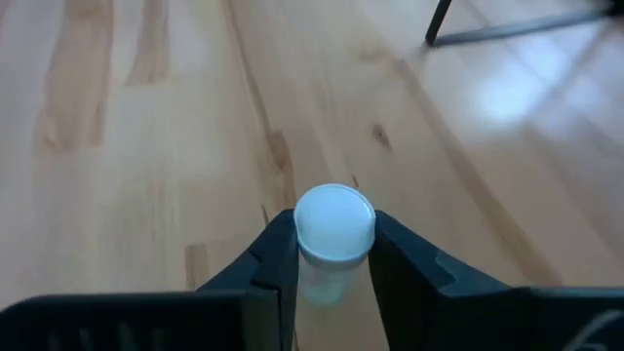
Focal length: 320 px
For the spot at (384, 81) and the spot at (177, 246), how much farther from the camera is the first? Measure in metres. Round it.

Approx. 0.07 m

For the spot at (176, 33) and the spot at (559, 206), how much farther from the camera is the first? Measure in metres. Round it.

Approx. 0.07 m

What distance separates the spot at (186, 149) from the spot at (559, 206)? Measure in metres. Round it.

Approx. 0.22 m

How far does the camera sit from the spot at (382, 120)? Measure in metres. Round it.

Approx. 0.21 m

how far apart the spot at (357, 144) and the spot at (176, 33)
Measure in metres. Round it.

Approx. 0.18 m

